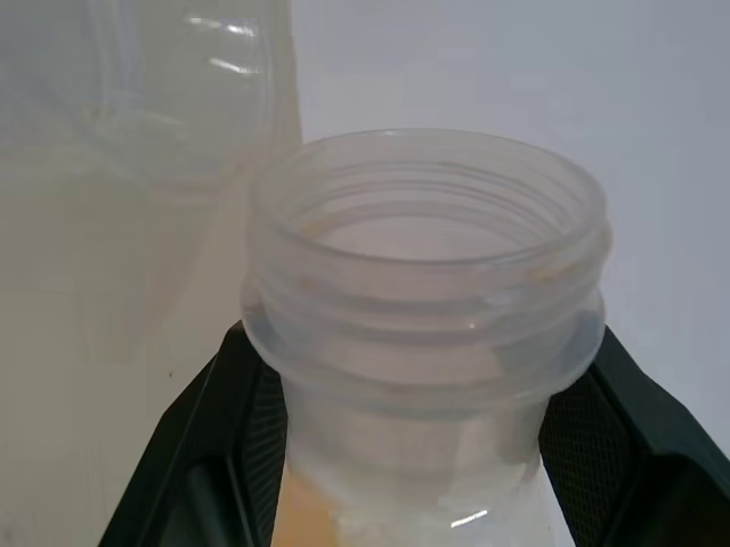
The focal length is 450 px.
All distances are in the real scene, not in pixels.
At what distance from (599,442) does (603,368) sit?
0.01m

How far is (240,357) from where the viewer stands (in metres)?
0.07

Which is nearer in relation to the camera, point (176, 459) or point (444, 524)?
point (176, 459)

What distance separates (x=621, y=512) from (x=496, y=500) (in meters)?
0.03

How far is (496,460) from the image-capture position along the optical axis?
3.01 inches

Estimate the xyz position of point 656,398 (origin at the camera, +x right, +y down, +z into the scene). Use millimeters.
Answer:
(42, 18, 63)

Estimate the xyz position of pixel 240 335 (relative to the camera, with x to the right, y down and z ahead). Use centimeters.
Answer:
(-1.9, 1.0, 7.2)

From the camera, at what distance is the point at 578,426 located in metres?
0.07

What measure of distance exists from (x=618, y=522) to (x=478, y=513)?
3.1 cm

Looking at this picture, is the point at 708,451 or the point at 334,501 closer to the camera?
the point at 708,451

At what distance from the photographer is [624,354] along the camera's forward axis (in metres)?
0.07

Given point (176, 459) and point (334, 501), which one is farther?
point (334, 501)

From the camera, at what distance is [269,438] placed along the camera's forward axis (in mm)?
69

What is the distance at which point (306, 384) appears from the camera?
0.07 metres

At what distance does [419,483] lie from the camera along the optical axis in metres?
0.08

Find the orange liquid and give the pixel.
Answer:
(303, 514)

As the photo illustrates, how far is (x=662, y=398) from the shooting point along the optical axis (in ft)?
0.21
